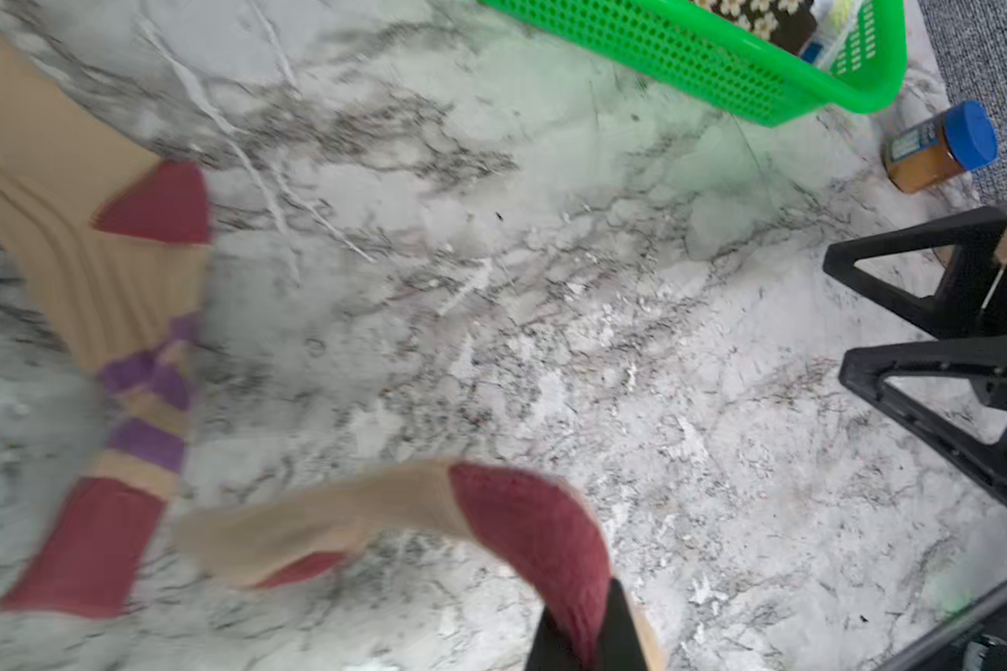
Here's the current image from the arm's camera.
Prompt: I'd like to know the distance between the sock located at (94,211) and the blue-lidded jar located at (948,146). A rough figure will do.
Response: about 25 in

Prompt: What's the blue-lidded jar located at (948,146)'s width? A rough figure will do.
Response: about 2 in

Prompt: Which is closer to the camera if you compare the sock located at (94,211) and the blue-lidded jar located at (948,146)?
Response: the sock

